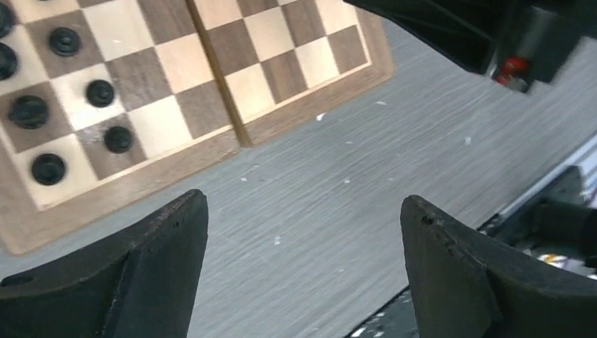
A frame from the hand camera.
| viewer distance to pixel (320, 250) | 36.8 cm |
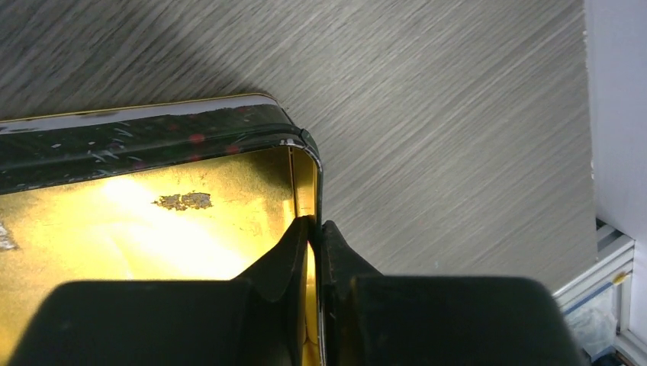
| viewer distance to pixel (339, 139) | 16.8 cm |
